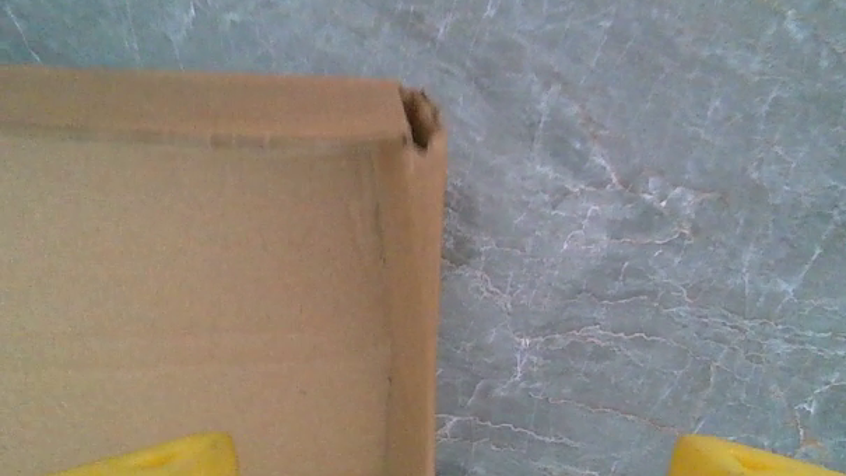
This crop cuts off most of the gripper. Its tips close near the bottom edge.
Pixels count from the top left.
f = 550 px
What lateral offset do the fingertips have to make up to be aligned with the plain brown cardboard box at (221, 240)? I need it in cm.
Close to 8.2 cm to the left.

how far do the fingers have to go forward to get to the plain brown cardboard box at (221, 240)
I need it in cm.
10.5 cm forward.

